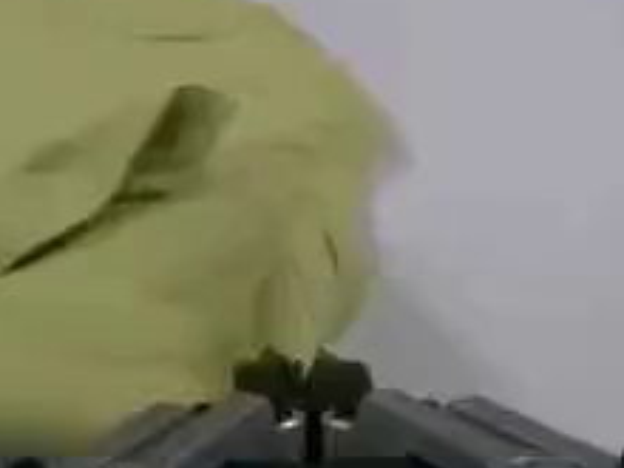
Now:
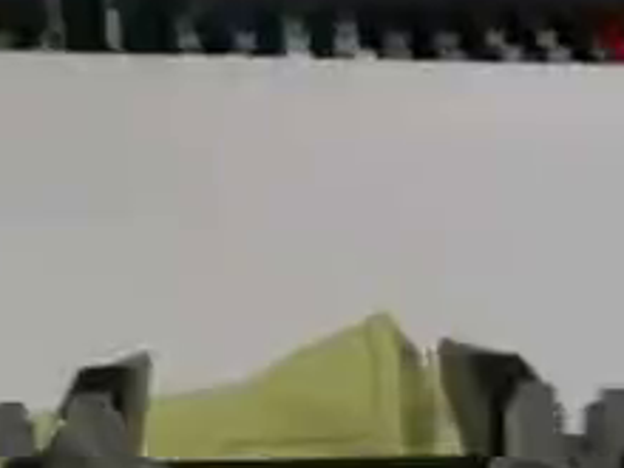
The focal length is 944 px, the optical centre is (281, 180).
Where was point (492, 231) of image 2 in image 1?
[438, 16]
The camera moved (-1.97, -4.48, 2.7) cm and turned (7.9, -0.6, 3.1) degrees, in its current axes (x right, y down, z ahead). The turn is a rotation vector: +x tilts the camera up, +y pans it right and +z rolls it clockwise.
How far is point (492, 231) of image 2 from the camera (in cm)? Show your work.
Same point in image 1: (438, 16)
Lens distortion: small
Without the rotation = (438, 16) rotated by (-7.9, 0.6, -3.1) degrees = (440, 139)
Shift in y = 139 − 231 = -92 px
Pixels from centre = 139 − 180 = -41 px
Depth = (focal length × move down − pixels from centre × move ahead) ÷ shift = (944 × (-4.48) − (-41) × 2.7) ÷ (-92) = (-4229.12 − (-110.7)) ÷ (-92) = -4118.42 ÷ (-92) = 44.8 cm
